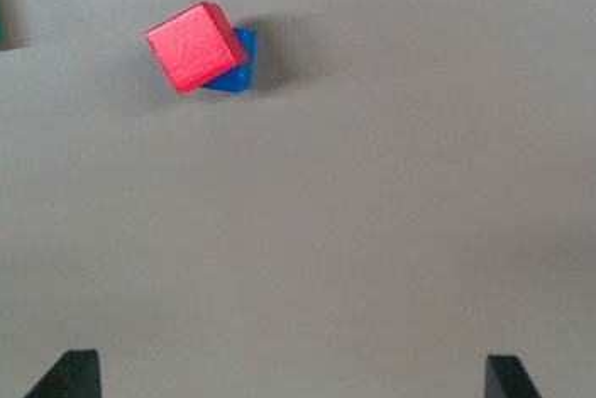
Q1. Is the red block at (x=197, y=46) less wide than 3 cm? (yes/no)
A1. no

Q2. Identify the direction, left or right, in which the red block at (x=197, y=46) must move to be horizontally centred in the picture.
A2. right

